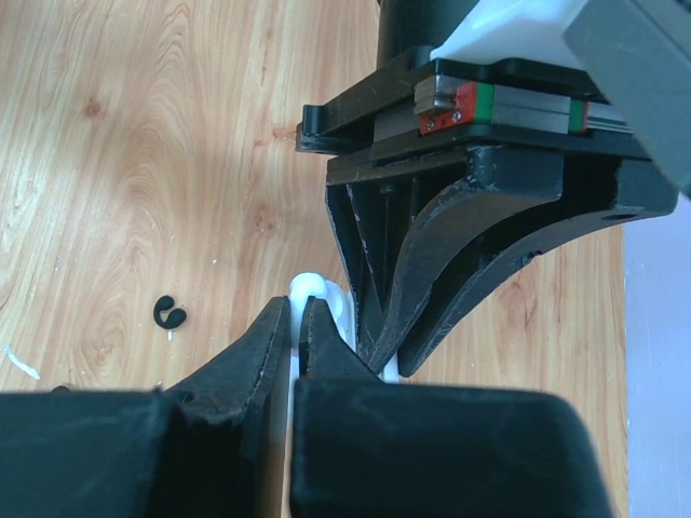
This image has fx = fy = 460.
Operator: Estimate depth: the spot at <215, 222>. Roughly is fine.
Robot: Roughly 39 centimetres.
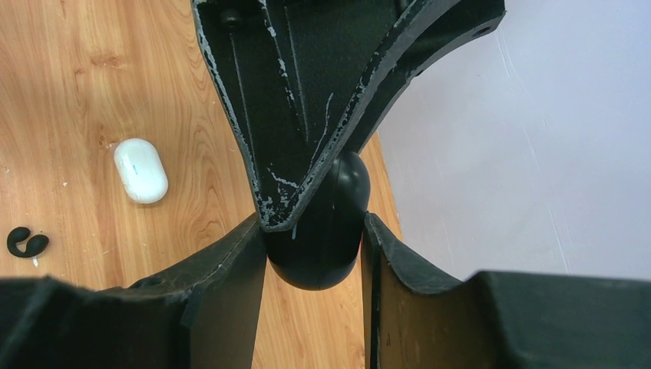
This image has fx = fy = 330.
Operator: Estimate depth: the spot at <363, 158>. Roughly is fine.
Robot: Roughly 57 centimetres.
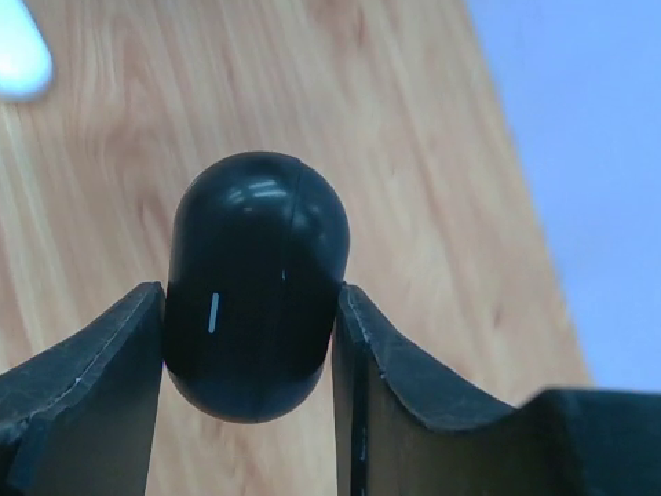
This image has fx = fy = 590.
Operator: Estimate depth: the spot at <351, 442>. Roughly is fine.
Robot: Roughly 10 centimetres.
